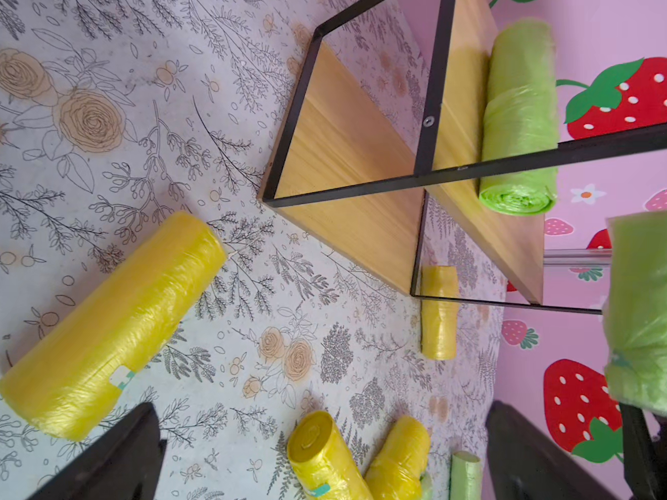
Q: Which way should I slide the crop box to centre the green roll at pixel (663, 309), right or left?
A: right
B: left
A: A: right
Q: To shift the view from the yellow plastic roll at pixel (63, 387) toward the green roll at pixel (663, 309), should the camera pan right or left?
A: right
B: left
A: A: right
Q: To separate the yellow plastic roll at pixel (63, 387) from the gripper, is it good advice to move the yellow plastic roll at pixel (63, 387) toward the camera image's right?
A: no
B: yes
A: A: no
